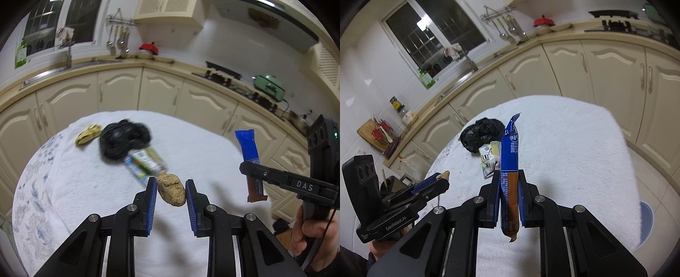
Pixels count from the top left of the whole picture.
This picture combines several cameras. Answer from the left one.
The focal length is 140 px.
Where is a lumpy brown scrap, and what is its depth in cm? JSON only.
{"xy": [171, 189], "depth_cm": 11.8}
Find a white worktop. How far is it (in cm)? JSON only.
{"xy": [85, 192], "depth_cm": 20.8}
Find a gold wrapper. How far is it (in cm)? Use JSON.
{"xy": [88, 134], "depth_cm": 29.3}
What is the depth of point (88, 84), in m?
0.707
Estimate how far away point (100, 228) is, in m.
0.063
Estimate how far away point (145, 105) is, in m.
1.265
